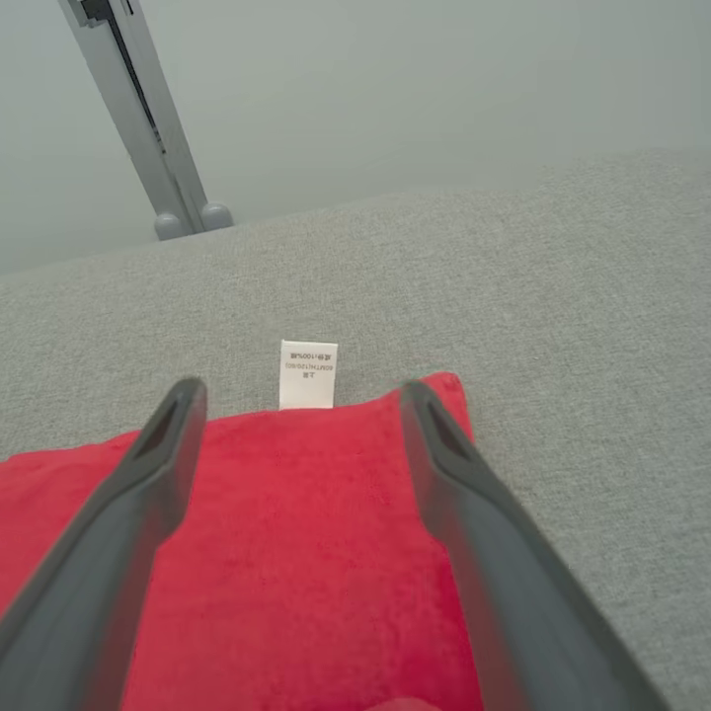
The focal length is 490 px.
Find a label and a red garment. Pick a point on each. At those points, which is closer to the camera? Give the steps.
Label: pixel (308, 358), depth ≈ 22.9 cm
Red garment: pixel (304, 618), depth ≈ 17.2 cm
Depths: 17.2 < 22.9
Closer to the camera: red garment
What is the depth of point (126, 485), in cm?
7.8
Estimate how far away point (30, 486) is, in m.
0.23
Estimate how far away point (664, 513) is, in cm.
17.8
